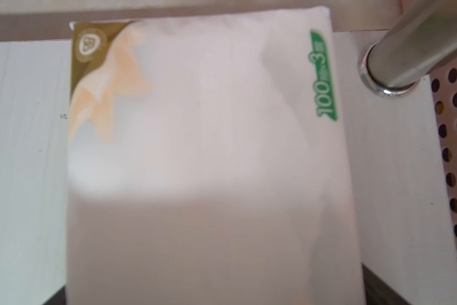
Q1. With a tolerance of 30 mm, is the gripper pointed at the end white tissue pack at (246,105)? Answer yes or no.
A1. no

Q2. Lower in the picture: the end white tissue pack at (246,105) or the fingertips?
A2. the fingertips

